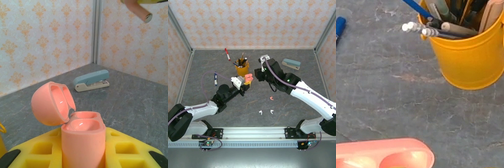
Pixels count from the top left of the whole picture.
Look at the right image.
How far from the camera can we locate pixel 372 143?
0.175 metres

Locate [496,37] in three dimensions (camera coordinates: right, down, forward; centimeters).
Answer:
(8.3, -5.0, 35.0)

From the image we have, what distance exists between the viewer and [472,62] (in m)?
0.374

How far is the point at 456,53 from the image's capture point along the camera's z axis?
0.357 metres

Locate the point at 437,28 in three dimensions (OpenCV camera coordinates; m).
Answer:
(0.019, -0.058, 0.341)

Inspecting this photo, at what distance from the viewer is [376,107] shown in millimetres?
455

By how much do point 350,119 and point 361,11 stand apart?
0.623 ft

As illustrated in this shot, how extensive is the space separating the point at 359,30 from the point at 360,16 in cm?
2.9

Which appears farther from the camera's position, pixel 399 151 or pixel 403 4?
pixel 403 4

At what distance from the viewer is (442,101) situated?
0.434 metres

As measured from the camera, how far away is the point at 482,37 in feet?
1.099

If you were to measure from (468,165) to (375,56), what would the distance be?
211 mm

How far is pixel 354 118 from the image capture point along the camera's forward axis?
456 mm

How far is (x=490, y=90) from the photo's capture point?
1.392ft

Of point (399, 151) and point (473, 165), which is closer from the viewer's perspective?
point (399, 151)
